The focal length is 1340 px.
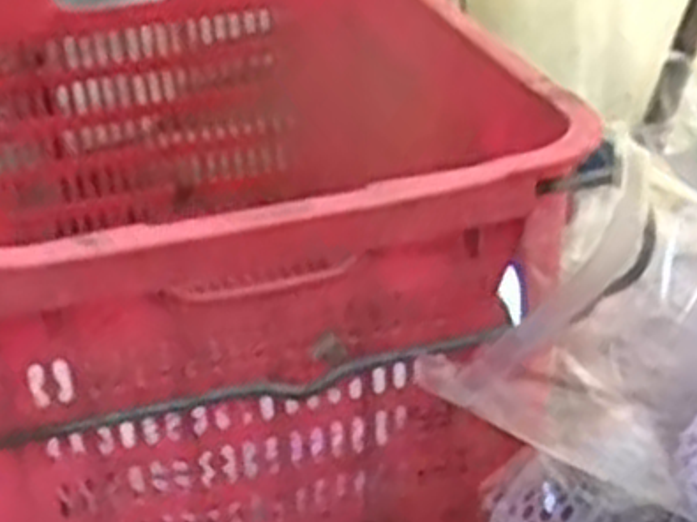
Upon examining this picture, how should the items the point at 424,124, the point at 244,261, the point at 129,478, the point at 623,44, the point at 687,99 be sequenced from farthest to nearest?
1. the point at 623,44
2. the point at 687,99
3. the point at 424,124
4. the point at 129,478
5. the point at 244,261

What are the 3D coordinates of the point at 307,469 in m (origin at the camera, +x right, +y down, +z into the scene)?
(-0.025, 0.129, 0.821)

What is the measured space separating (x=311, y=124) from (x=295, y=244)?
545 mm

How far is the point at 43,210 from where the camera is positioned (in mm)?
1301

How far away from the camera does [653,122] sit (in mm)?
1404

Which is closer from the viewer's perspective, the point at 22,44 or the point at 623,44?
the point at 22,44

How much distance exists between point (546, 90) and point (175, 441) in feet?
1.025

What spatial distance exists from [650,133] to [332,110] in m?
0.364

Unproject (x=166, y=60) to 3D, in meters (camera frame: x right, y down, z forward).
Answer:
(-0.163, -0.181, 1.251)

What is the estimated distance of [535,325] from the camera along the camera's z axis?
0.783 meters

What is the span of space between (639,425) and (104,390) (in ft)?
1.001

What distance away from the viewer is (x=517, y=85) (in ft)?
2.824

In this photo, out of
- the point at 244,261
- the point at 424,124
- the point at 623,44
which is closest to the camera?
the point at 244,261

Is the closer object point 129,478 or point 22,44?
point 129,478

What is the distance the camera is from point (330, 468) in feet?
2.708

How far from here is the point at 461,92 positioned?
3.095ft

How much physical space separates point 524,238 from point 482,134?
0.168 metres

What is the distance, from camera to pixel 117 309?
0.710 metres

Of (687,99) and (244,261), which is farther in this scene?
(687,99)

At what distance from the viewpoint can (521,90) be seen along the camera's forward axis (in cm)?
86.0

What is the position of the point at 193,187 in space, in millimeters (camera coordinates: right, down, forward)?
(-148, -69, 1311)

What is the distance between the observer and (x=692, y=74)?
4.523 feet

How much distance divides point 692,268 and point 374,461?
236 mm
